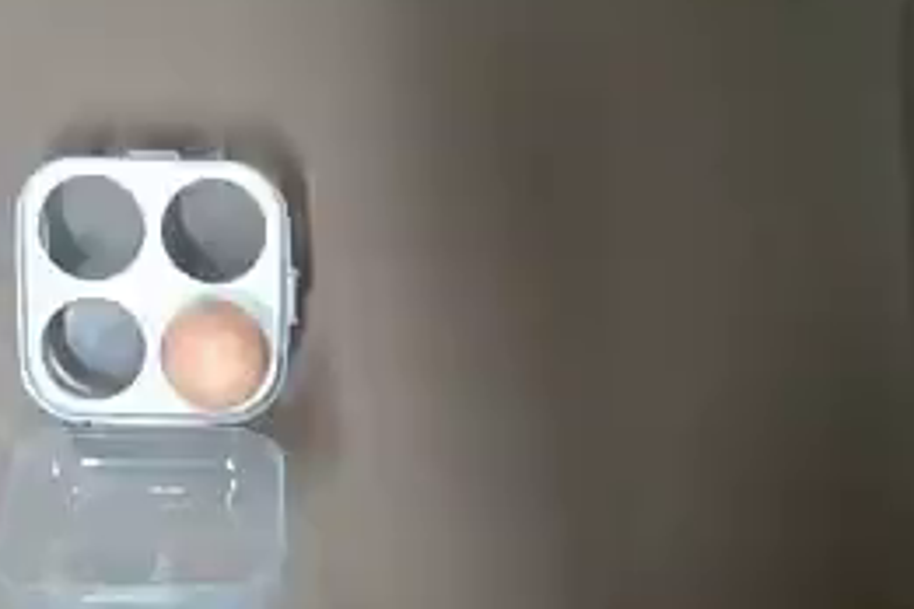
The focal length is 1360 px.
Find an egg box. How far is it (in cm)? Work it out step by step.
Position in the image: (148, 292)
Opposite edges: (24, 385), (273, 400)
Span in pixels = sqrt((273 - 24)**2 + (400 - 385)**2) = 249 px
Actual span ~ 9.8 cm
Depth = focal length * actual span / span in pixels = 1360 * 9.8 / 249 = 53.5 cm
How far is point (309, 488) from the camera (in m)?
0.58
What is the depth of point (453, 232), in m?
0.56
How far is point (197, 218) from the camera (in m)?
0.54
